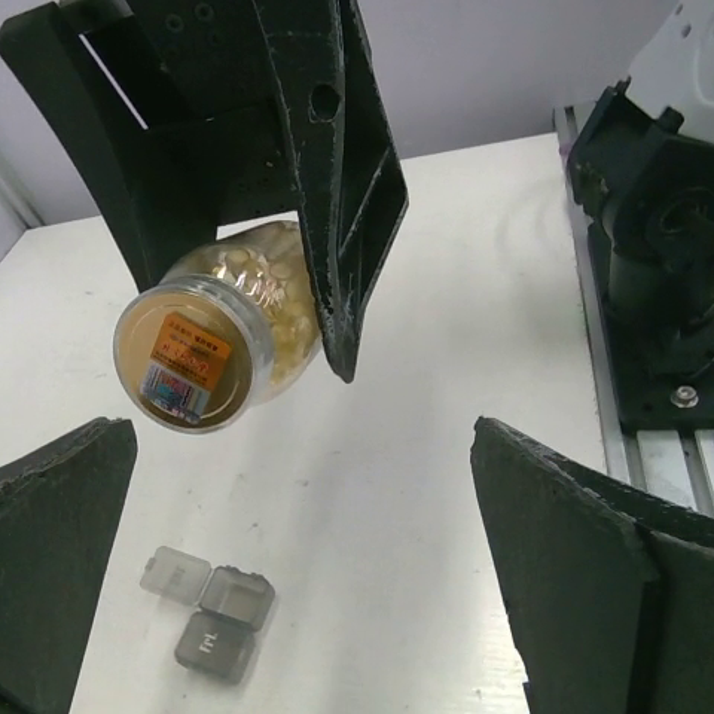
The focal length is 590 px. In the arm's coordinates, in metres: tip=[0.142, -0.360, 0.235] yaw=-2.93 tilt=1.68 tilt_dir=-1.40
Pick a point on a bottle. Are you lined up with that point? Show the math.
Bottle: at (223, 335)
Going straight down, the gripper lands at: (433, 691)
Error right in the image ≈ -0.010 m
Error up in the image ≈ 0.011 m
Image right, in the arm's axes = (cos(yaw), sin(yaw)) = (cos(-2.93), sin(-2.93)) = (-0.978, -0.210)
Image up, in the arm's axes = (-sin(yaw), cos(yaw)) = (0.210, -0.978)
Move = error right · image right + error up · image up = -0.010 · (-0.978, -0.210) + 0.011 · (0.210, -0.978) = (0.012, -0.009) m
Target = tip + move = (0.142, -0.360) + (0.012, -0.009) = (0.154, -0.369) m
Distance to move = √(0.012² + (-0.009)²) = 0.015 m
Lined up (within 0.02 m)? 0.015 < 0.02, so yes
